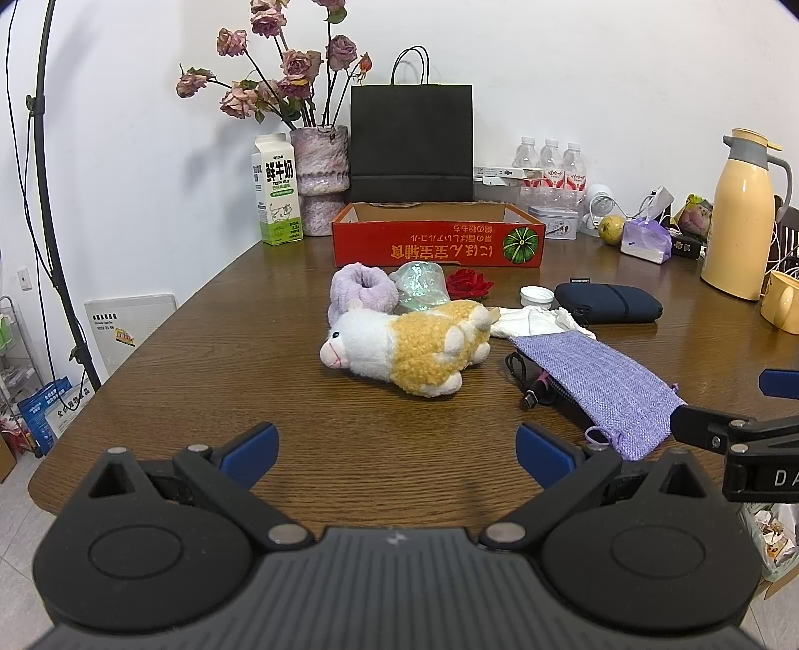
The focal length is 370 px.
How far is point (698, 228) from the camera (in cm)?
77.5
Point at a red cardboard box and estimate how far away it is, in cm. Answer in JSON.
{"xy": [445, 233], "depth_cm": 53.7}
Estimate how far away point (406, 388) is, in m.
0.269
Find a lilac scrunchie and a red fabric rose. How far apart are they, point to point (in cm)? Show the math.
Lilac scrunchie: at (373, 280), depth ~ 37.4 cm
Red fabric rose: at (464, 285), depth ~ 41.2 cm
Gap in the image plane ~ 9.9 cm
Depth gap = 41.2 - 37.4 = 3.8 cm
Straight-line distance = sqrt(gap in the image plane**2 + depth gap**2) = sqrt(9.9**2 + 3.8**2) = 10.6 cm
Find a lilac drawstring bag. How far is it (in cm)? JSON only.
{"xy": [625, 400], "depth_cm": 23.3}
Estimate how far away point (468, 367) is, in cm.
31.6
